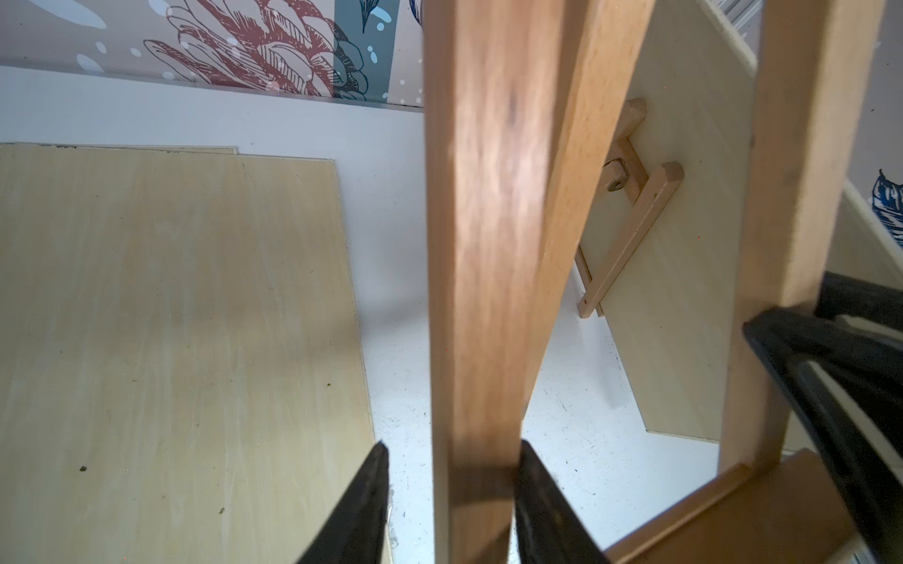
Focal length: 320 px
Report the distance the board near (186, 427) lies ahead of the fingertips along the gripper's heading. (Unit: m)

Roughly 0.124 m

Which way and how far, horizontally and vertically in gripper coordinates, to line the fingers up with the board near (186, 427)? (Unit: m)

0.224 m left, then 0.142 m down

